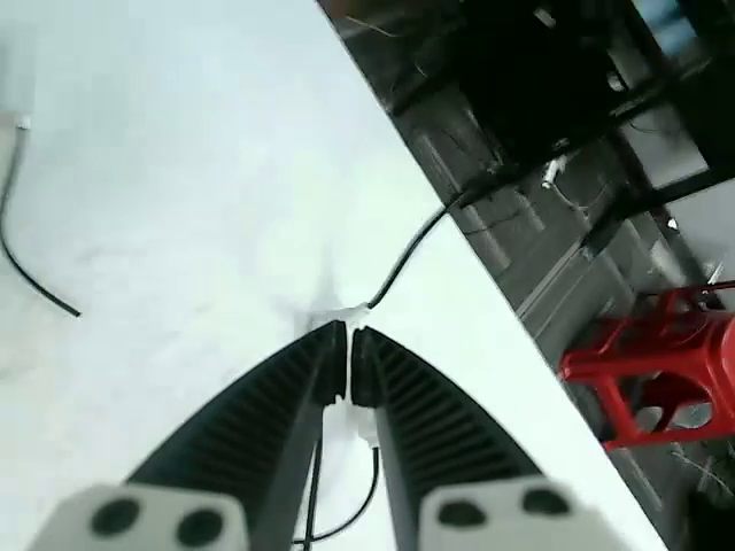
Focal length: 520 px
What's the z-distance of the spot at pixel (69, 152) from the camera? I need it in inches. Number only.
13.9
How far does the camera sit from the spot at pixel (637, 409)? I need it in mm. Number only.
1735
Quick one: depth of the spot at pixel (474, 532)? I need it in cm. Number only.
7.8
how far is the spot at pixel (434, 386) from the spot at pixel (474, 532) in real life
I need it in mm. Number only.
39
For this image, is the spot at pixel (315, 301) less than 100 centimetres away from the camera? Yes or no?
yes
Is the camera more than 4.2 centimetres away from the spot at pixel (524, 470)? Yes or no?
yes
